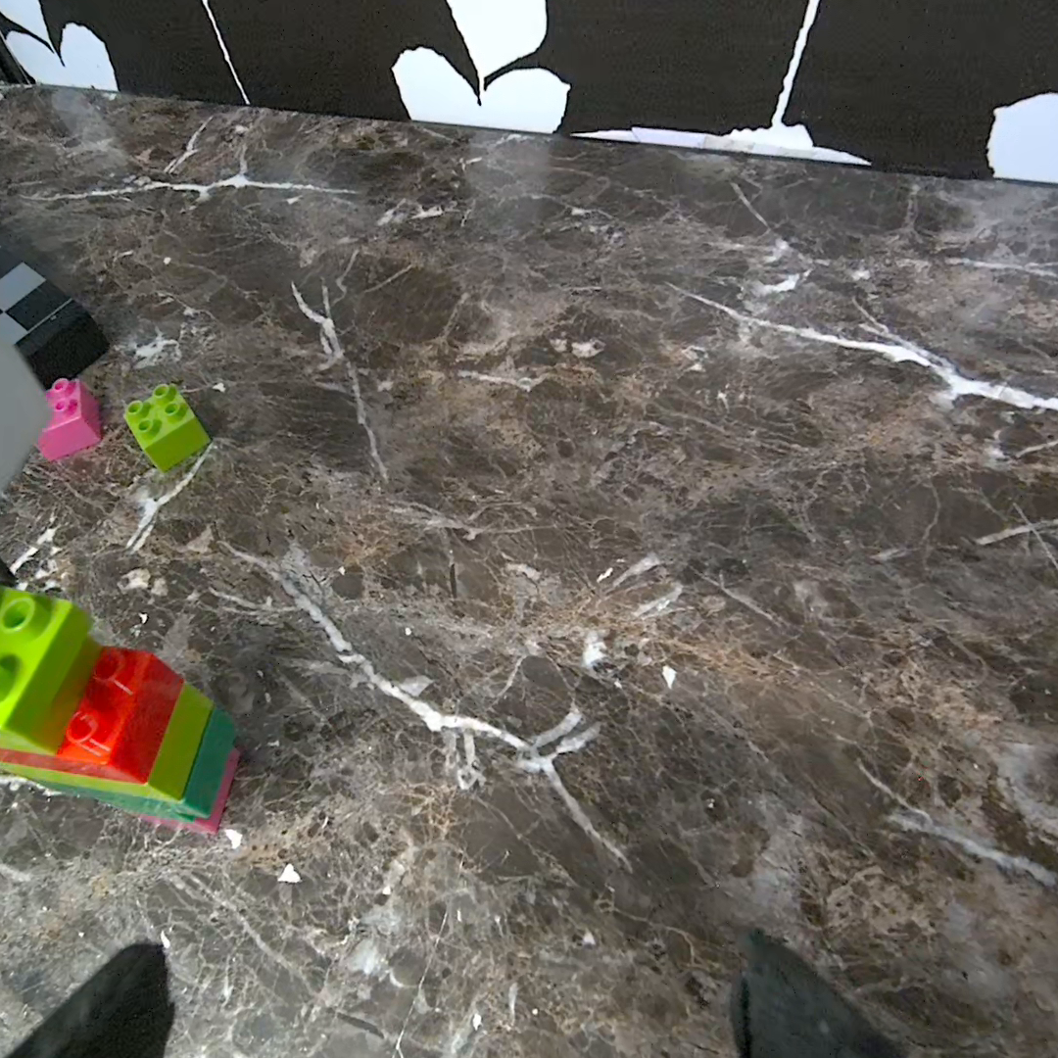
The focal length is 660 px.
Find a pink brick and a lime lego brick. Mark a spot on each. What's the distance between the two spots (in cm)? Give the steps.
Pink brick: at (72, 432), depth ≈ 36.9 cm
Lime lego brick: at (163, 423), depth ≈ 34.9 cm
Offset across the image ≈ 6.0 cm
Depth offset = 36.9 − 34.9 = 2.0 cm
Straight-line distance = √(offset across the image² + depth offset²) = √(6.0² + 2.0²) = 6.3 cm
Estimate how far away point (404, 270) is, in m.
0.407
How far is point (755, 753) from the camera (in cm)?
24.4
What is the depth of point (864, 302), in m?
0.336
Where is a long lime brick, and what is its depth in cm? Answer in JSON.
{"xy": [169, 775], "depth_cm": 20.2}
